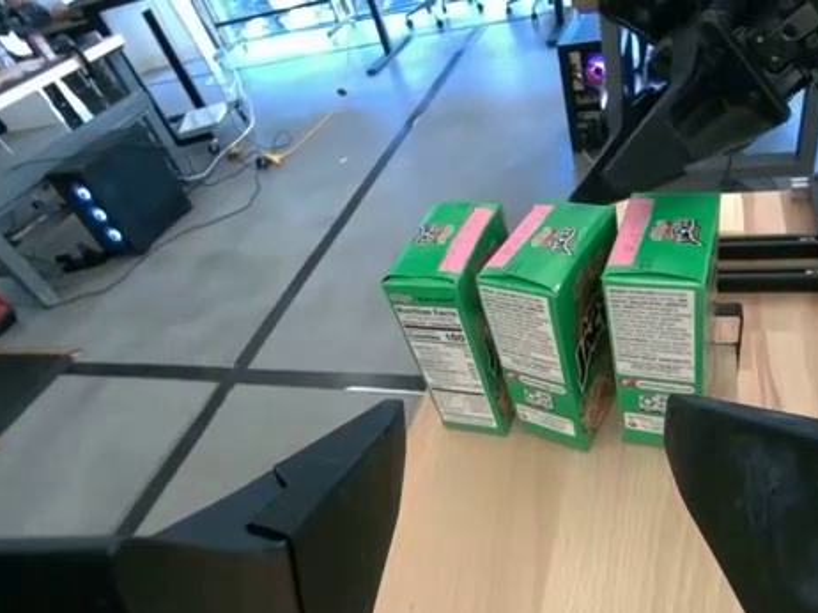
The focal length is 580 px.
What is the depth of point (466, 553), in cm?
29.7
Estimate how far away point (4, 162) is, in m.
2.91
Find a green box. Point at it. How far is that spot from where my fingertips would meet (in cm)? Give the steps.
Where the fingertips would meet: pixel (532, 424), depth ≈ 11.0 cm
Green box: pixel (429, 282), depth ≈ 27.7 cm
Ahead = object depth − fingertip depth = 27.7 − 11.0 = 16.7 cm
Right of the fingertips ≈ -3.4 cm
Down from the fingertips ≈ -3.9 cm
Distance = √(ahead² + right² + down²) = √(16.7² + (-3.4)² + (-3.9)²) = 17.5 cm
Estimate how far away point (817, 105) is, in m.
1.72
